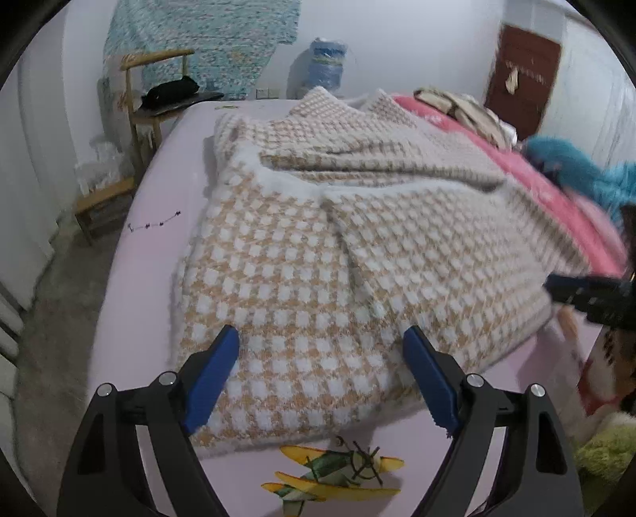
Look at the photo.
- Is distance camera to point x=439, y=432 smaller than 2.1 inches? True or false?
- False.
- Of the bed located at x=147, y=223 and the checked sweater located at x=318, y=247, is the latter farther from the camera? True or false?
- False.
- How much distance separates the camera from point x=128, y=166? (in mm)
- Somewhere near 1038 millimetres.
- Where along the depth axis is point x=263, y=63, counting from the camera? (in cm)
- About 120.7 centimetres.
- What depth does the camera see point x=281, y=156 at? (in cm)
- About 18.5 centimetres from the camera.
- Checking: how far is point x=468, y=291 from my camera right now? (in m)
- I'd estimate 0.122 metres.
